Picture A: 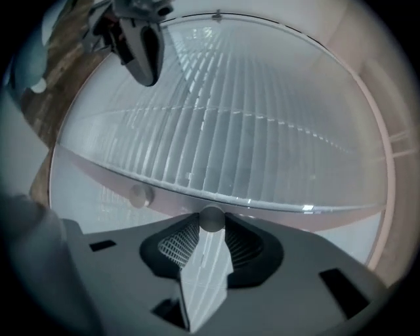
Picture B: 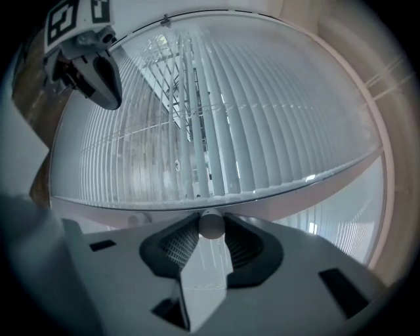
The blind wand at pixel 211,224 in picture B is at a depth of 10.6 centimeters.
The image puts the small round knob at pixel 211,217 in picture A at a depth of 11.3 centimeters.
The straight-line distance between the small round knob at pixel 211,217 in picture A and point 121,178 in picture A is 16.1 centimeters.
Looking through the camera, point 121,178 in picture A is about 13.6 centimeters away.
